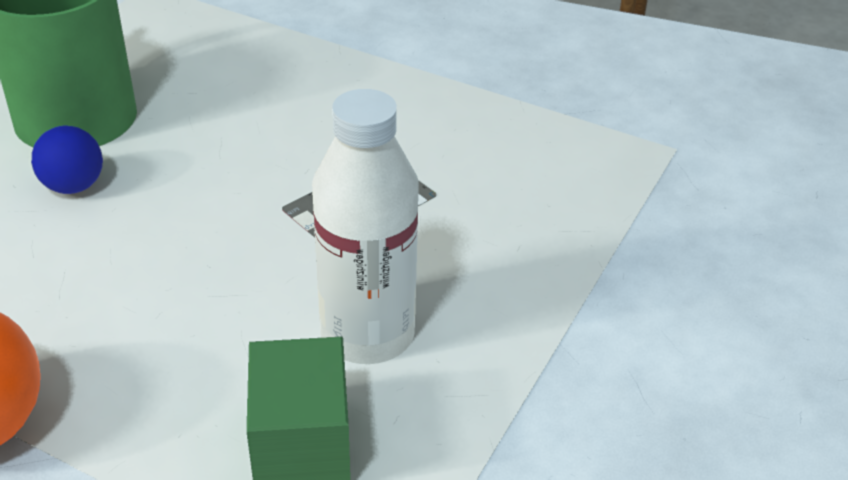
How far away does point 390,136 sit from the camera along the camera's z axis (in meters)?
0.502

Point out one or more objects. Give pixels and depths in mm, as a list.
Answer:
- block [298, 410]: 492 mm
- bottle [366, 231]: 517 mm

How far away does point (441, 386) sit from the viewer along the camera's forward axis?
0.569m

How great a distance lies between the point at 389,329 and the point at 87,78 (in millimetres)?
276

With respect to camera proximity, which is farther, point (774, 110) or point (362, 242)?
point (774, 110)

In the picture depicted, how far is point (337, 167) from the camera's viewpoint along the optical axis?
0.509 metres

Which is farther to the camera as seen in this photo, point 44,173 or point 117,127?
point 117,127

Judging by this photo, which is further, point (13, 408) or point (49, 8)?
point (49, 8)

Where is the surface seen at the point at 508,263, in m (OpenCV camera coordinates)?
(0.051, 0.014, 0.643)

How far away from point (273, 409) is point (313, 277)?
0.149 meters

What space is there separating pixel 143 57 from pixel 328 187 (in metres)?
0.353

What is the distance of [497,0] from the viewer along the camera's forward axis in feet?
2.912

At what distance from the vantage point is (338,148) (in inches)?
20.00

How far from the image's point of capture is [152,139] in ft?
2.391

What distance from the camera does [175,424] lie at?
546mm

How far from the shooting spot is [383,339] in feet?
1.868

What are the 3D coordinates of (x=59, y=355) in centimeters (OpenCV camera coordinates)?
(-19.7, 6.2, 57.9)
